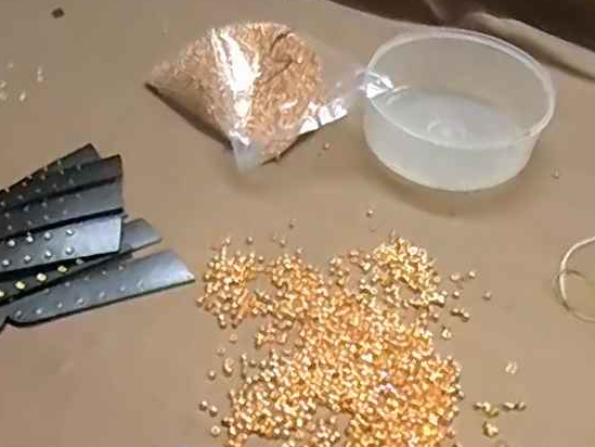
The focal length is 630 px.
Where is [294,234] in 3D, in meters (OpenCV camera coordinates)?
(-0.002, 0.008, 0.447)

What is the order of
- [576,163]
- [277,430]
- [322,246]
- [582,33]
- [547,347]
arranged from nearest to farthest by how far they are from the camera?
[277,430] < [547,347] < [322,246] < [576,163] < [582,33]

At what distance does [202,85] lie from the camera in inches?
19.74

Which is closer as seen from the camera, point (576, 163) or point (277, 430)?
point (277, 430)

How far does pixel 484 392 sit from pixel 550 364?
4.8cm

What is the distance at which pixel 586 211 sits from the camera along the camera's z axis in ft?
1.519

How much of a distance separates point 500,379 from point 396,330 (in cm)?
6.7

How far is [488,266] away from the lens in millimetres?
432

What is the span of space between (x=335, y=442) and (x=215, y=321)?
106 millimetres

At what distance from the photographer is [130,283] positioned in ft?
1.362

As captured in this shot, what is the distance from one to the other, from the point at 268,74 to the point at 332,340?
0.771 ft

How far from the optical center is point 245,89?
0.507 meters

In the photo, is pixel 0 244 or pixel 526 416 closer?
pixel 526 416

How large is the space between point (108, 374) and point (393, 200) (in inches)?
9.14

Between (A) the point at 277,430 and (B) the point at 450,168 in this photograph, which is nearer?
(A) the point at 277,430

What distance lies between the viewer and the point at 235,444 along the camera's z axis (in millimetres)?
352

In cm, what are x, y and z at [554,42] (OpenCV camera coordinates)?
(23.3, -16.3, 56.7)

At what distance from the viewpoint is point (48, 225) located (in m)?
0.429

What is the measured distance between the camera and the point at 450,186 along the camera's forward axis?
47.1 centimetres

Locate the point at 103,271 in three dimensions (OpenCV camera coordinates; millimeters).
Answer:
(-128, 32, 418)

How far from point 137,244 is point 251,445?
161mm

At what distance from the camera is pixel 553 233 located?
449 mm

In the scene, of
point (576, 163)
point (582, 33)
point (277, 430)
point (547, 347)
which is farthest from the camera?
point (582, 33)
